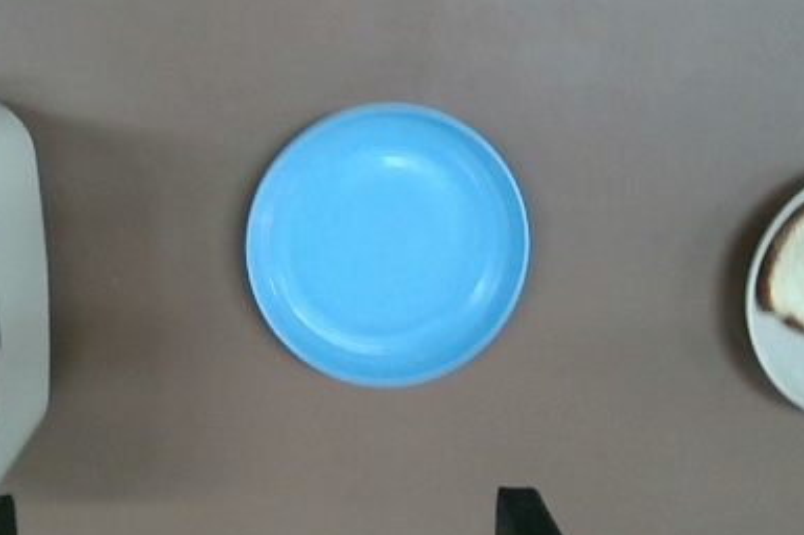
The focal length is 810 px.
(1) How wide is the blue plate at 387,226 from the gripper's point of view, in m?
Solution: 0.200 m
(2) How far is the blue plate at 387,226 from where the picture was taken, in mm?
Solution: 581 mm
